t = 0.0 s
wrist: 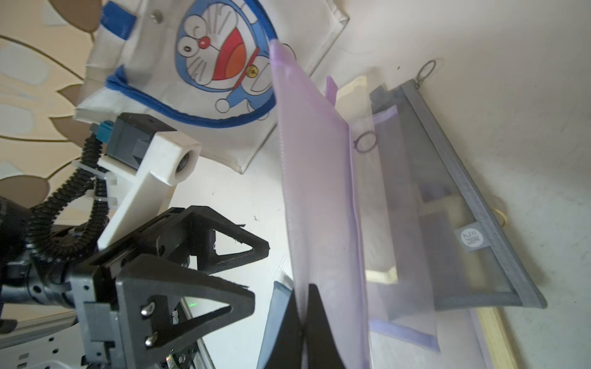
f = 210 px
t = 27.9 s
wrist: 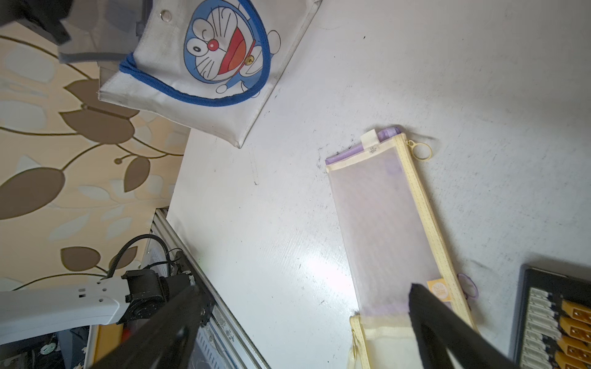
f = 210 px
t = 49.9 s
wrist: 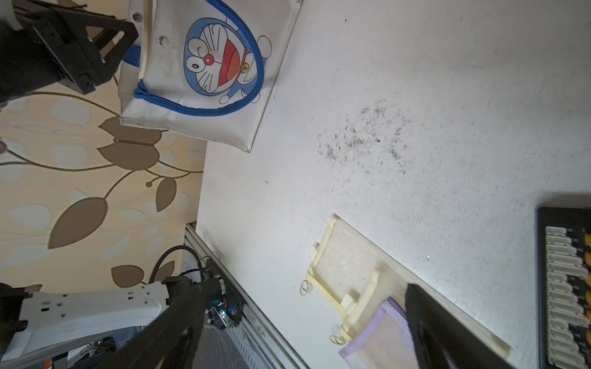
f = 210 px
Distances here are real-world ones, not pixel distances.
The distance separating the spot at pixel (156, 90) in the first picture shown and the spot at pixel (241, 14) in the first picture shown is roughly 13.5 cm.
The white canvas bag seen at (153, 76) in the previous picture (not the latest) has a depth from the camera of 27.7 cm.
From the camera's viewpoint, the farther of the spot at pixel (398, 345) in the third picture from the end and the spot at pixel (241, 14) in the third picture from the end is the spot at pixel (241, 14) in the third picture from the end.
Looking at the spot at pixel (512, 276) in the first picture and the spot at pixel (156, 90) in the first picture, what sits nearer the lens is the spot at pixel (512, 276) in the first picture.
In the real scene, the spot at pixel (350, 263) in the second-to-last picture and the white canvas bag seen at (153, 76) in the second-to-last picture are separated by 36.3 cm, point to point.
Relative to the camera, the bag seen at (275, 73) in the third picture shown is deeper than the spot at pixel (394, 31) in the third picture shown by 16.7 cm.
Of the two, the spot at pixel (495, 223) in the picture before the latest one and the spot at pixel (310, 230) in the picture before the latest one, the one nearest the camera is the spot at pixel (495, 223) in the picture before the latest one.
